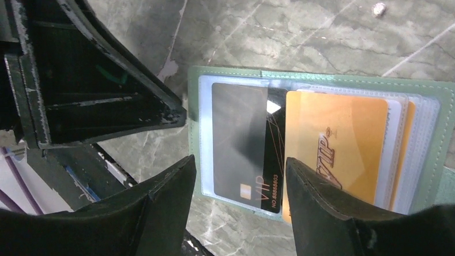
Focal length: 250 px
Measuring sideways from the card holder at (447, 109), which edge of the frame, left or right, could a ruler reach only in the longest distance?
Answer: left
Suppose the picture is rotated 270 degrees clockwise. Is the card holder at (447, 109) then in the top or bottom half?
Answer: top
